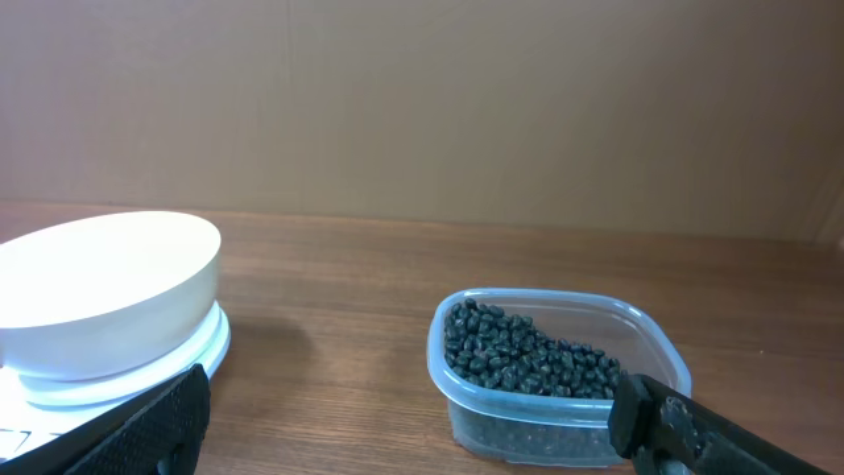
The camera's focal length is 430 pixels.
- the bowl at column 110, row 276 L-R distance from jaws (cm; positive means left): 27
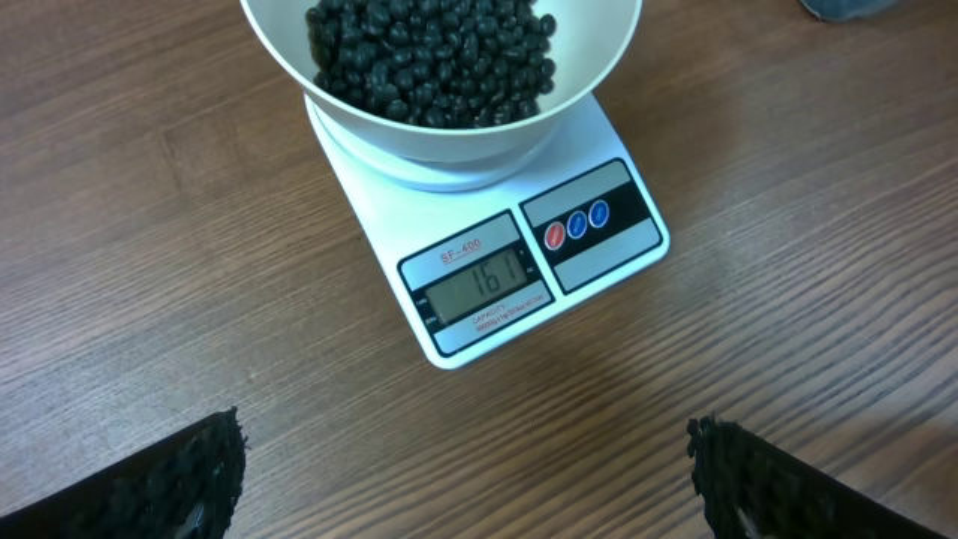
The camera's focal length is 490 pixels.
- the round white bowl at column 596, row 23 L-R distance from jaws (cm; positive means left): -6
